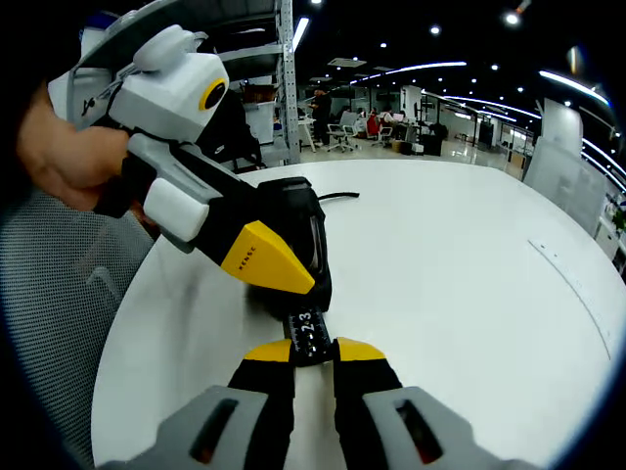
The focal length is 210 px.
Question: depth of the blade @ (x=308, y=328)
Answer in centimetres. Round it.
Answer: I'd estimate 12 centimetres.

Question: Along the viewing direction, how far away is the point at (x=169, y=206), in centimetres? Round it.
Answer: Depth: 8 centimetres.

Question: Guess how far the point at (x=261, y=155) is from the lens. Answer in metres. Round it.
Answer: The point at (x=261, y=155) sits about 0.93 metres away.

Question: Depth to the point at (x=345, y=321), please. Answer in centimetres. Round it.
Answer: The point at (x=345, y=321) sits about 14 centimetres away.

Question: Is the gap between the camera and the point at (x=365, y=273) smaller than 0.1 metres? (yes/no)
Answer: No

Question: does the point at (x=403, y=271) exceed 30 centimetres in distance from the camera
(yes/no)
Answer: No

